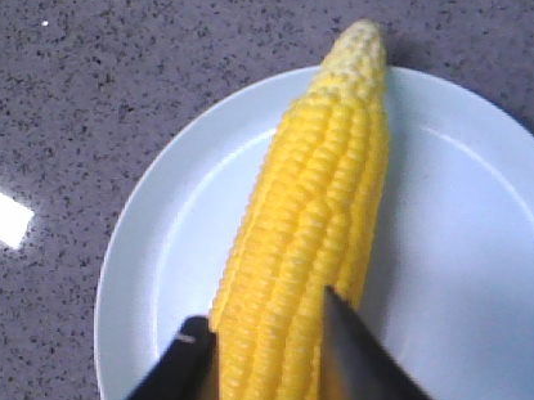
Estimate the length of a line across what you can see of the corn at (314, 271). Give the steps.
Physical size ≈ 4.6 cm
Endpoints: (232, 251), (363, 283)
Apparent size = √((363 − 232)² + (283 − 251)²) = 135 px
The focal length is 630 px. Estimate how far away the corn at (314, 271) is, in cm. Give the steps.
Distance = focal length × physical size ÷ apparent size = 630 × 4.6 ÷ 135 = 21.5 cm
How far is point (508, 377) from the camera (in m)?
0.21
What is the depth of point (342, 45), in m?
0.22
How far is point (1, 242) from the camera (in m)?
0.31
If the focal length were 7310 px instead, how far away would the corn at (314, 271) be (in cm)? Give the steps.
Distance = focal length × physical size ÷ apparent size = 7310 × 4.6 ÷ 135 = 249.1 cm
